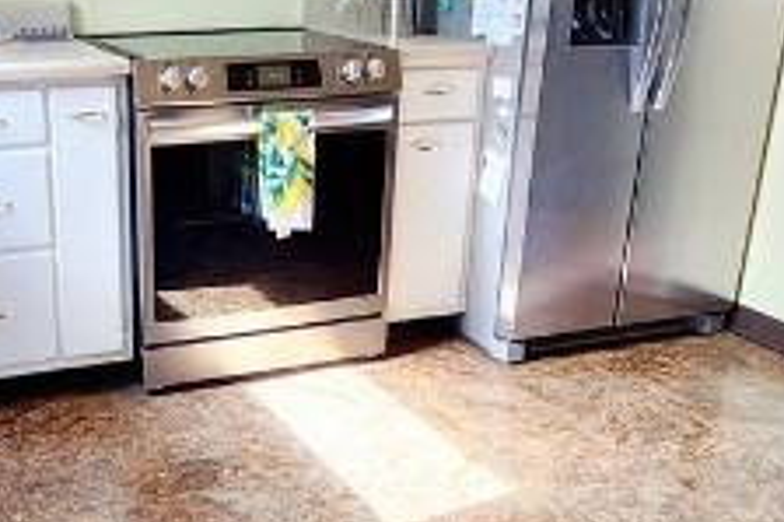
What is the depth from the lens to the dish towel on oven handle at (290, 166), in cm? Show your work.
Edge pixels: (285, 109), (285, 239)
Real size across the view ≈ 34.6 cm
Size in the image = 239 - 109 = 130 px
Focal length ≈ 1120 px
Distance from the camera = focal length · real size / size in the image = 1120 · 34.6 / 130 = 298.1 cm
